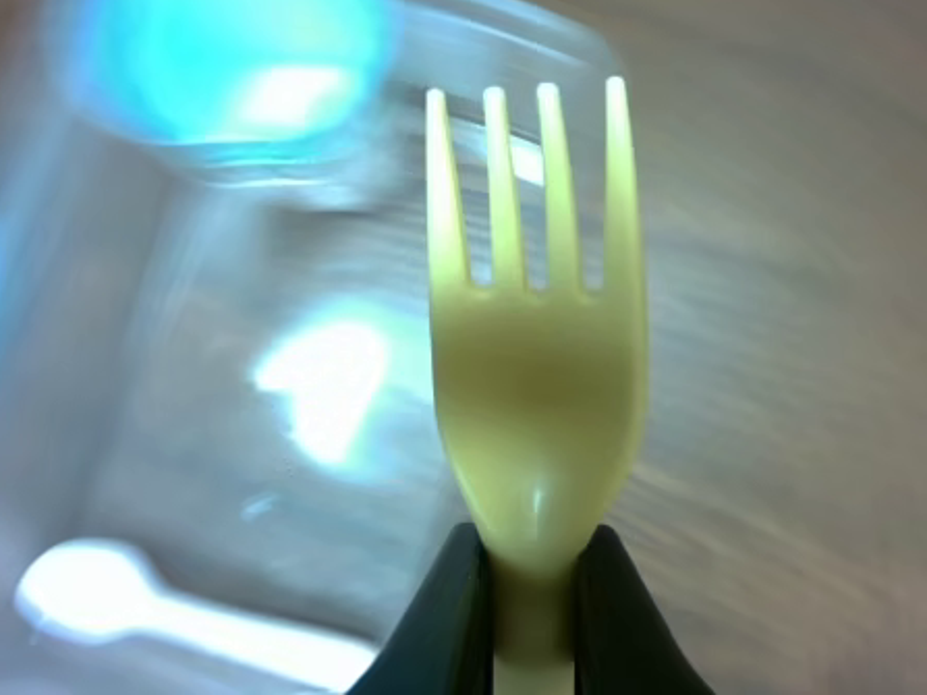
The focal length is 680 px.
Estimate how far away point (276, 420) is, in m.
0.318
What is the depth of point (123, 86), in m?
0.199
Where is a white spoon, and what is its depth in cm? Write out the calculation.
Pixel: (96, 598)
Edge pixels: (24, 578), (369, 643)
Size in pixels = sqrt((369 - 24)**2 + (643 - 578)**2) = 351 px
True size ~ 16.5 cm
Distance from the camera = focal length * true size / size in pixels = 680 * 16.5 / 351 = 32.0 cm
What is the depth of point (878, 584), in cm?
30.6
